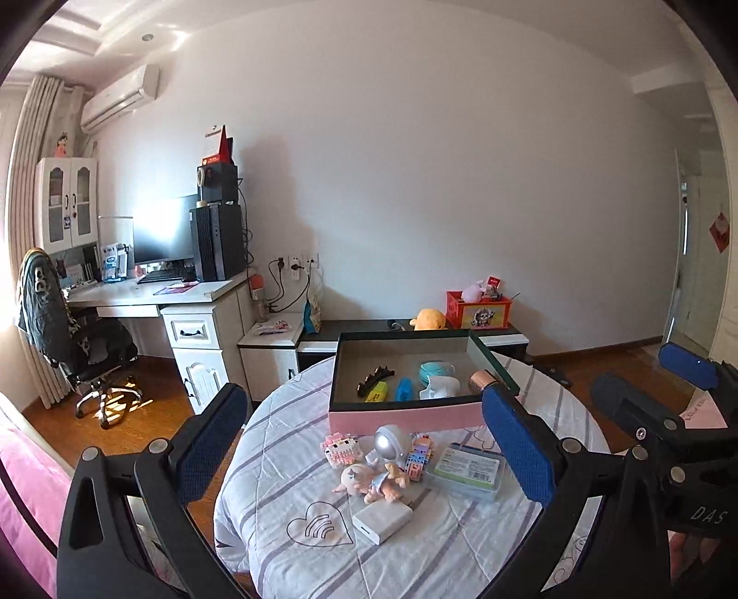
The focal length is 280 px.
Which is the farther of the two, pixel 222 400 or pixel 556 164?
pixel 556 164

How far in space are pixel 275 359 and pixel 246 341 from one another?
0.561ft

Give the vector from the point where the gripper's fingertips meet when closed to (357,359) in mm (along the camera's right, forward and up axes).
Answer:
(-9, 440, -79)

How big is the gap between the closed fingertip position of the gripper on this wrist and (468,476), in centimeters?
22.8

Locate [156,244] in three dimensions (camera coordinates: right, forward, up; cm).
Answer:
(-121.9, 133.3, 34.8)

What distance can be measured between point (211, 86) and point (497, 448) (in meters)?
2.140

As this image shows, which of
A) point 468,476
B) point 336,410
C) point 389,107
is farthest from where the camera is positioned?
point 389,107

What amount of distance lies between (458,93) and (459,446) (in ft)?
5.801

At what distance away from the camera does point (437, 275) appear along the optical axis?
157.2cm

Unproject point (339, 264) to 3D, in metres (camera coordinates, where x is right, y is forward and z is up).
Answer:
(-0.125, 1.548, 0.211)

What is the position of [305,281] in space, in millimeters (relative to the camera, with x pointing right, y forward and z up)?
(-317, 1550, 121)

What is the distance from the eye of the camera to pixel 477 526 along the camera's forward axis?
21.0cm

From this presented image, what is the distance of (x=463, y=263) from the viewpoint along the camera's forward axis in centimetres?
155.4

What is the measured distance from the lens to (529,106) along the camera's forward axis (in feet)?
4.144

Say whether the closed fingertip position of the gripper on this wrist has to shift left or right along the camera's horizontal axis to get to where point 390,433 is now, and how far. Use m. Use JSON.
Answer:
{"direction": "right", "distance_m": 0.031}

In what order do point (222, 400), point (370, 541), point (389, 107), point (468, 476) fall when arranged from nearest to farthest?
1. point (222, 400)
2. point (370, 541)
3. point (468, 476)
4. point (389, 107)

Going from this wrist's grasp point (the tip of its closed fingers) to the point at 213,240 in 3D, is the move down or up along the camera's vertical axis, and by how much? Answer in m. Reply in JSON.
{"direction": "up", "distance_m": 0.325}

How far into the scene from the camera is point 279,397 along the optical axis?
1.471 feet

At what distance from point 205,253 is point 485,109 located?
1741 millimetres

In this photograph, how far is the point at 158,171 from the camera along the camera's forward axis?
4.452 feet

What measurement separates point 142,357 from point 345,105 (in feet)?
7.822

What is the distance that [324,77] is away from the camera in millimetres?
1243

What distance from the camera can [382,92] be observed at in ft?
4.194

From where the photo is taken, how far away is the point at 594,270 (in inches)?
61.59

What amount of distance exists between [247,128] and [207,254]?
79.4 centimetres

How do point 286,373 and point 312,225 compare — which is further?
point 312,225

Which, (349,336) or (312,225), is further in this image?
(312,225)
